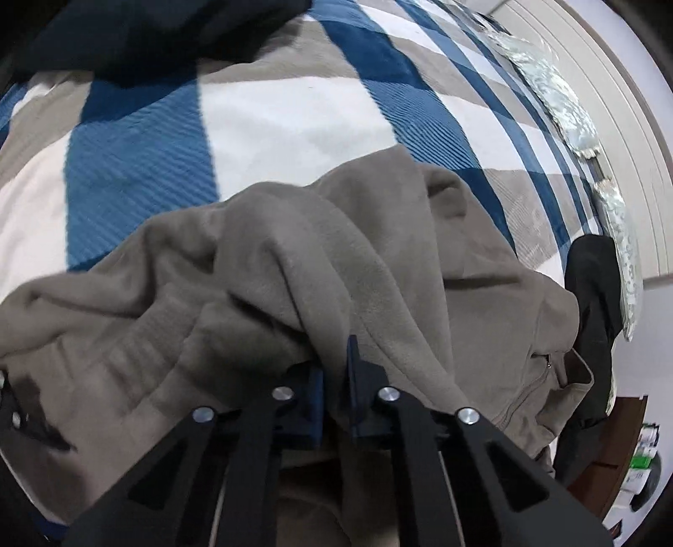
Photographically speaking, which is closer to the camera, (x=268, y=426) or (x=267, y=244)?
(x=268, y=426)

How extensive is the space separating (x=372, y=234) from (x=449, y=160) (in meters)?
0.216

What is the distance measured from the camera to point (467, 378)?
0.196m

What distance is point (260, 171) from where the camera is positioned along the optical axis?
0.643 feet

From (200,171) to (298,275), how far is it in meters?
0.153

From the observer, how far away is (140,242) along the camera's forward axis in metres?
0.124

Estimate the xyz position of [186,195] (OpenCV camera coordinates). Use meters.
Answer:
(-0.118, -0.068, 0.168)

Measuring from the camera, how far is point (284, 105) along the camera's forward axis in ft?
0.702

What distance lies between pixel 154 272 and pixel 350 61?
34.6 centimetres

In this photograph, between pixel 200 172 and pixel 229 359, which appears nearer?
pixel 229 359

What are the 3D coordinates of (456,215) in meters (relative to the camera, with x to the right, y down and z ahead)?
(0.112, -0.063, 0.218)

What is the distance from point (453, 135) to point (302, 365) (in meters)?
0.361

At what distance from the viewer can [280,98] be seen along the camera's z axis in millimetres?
213

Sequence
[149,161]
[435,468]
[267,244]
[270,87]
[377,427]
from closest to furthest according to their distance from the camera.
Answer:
[435,468]
[377,427]
[267,244]
[149,161]
[270,87]

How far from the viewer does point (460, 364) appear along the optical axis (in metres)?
0.198

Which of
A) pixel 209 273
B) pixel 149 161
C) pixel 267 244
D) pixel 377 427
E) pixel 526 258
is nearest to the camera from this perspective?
pixel 377 427

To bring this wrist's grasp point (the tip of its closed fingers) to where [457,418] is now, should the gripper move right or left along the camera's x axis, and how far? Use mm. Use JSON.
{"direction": "right", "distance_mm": 36}

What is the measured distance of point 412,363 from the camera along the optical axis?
112 millimetres

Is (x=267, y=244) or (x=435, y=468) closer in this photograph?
(x=435, y=468)

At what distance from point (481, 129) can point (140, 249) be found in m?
0.497

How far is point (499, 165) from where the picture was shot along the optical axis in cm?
33.7

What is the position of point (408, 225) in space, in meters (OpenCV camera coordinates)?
(0.045, -0.036, 0.158)

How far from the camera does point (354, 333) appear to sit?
110 millimetres

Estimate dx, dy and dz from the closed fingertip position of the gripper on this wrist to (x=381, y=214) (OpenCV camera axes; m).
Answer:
(0.026, -0.078, 0.025)

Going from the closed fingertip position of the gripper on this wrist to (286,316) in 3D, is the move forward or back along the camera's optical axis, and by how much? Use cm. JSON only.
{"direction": "back", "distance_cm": 2.9}

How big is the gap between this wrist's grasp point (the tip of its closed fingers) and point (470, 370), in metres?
0.143

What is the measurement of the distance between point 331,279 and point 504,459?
3.64 inches
